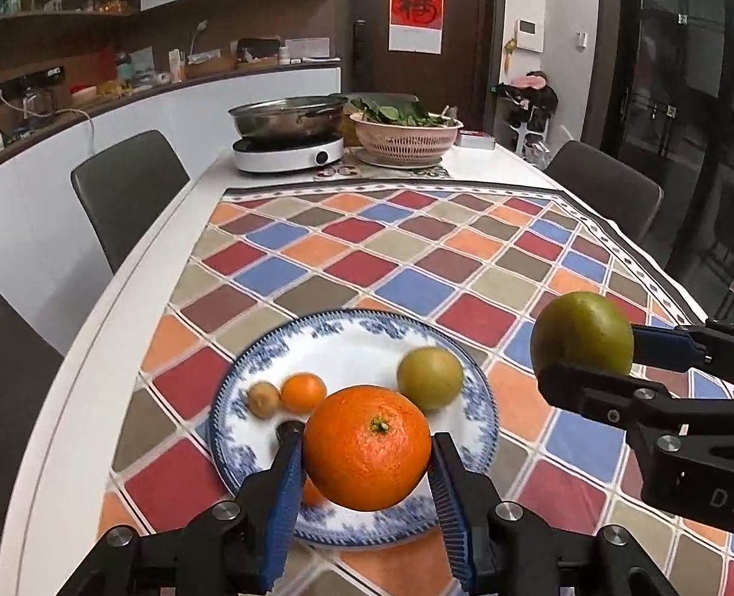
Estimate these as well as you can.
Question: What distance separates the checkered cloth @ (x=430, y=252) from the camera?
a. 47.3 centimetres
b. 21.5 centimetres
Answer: a

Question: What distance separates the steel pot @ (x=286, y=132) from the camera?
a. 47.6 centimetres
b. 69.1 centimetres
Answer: b

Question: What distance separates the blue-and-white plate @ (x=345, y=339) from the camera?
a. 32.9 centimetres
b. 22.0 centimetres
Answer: a

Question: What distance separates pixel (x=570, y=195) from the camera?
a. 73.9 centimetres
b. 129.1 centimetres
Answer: a

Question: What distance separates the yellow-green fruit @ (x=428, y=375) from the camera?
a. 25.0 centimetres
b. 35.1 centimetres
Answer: a

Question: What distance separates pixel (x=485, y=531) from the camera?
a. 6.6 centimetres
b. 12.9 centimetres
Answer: a

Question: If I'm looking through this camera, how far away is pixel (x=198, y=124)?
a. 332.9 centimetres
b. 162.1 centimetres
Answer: b

